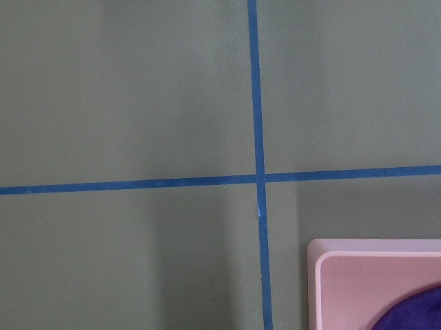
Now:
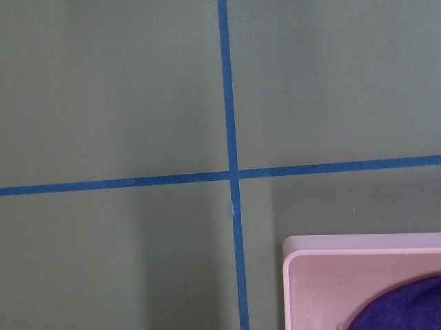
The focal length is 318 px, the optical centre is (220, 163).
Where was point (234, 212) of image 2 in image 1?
[260, 215]
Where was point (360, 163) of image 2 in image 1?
[384, 170]
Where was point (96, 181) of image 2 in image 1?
[127, 182]
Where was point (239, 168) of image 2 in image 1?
[266, 172]
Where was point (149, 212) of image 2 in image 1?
[177, 213]
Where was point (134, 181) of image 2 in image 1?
[163, 182]
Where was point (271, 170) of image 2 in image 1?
[297, 174]
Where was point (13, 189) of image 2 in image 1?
[45, 187]
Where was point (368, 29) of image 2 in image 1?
[393, 40]
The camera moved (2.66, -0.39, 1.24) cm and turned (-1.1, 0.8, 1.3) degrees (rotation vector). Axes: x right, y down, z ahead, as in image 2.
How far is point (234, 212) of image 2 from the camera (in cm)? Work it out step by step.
Match in image 1: (260, 215)
Lens distortion: small
With the camera's turn undone = (260, 215) rotated by (1.1, -0.8, -1.3) degrees = (256, 208)
Disparity in x = 256 - 234 = 22 px
Pixels from centre = 256 - 220 = 36 px
Depth = (focal length * move right - pixels from centre * move ahead) / disparity = (318 * 2.66 - 36 * 1.24) / 22 = (845.88 - 44.64) / 22 = 801.24 / 22 = 36.4 cm
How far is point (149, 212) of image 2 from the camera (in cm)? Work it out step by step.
Match in image 1: (177, 213)
Lens distortion: small
With the camera's turn undone = (177, 213) rotated by (1.1, -0.8, -1.3) degrees = (174, 208)
Disparity in x = 174 - 149 = 25 px
Pixels from centre = 174 - 220 = -46 px
Depth = (focal length * move right - pixels from centre * move ahead) / disparity = (318 * 2.66 - (-46) * 1.24) / 25 = (845.88 - (-57.04)) / 25 = 902.92 / 25 = 36.1 cm
